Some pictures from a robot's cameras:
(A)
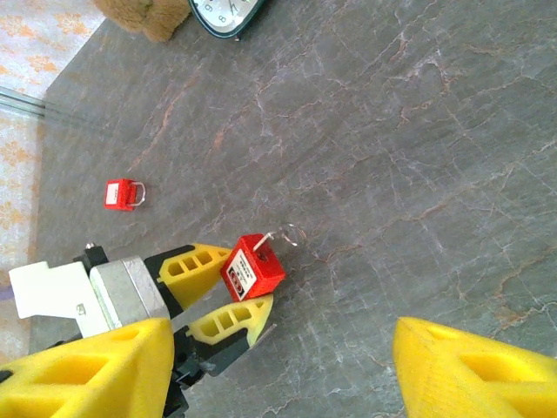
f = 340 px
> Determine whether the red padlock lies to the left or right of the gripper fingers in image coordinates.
left
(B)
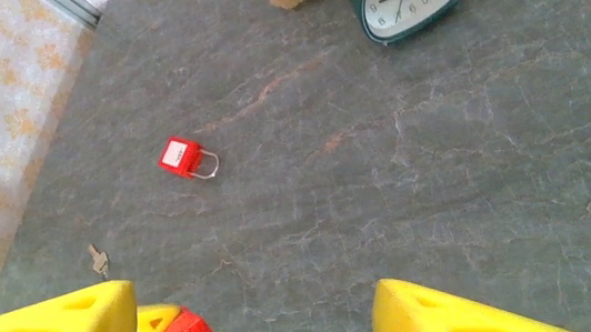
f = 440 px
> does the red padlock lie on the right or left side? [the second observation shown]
left
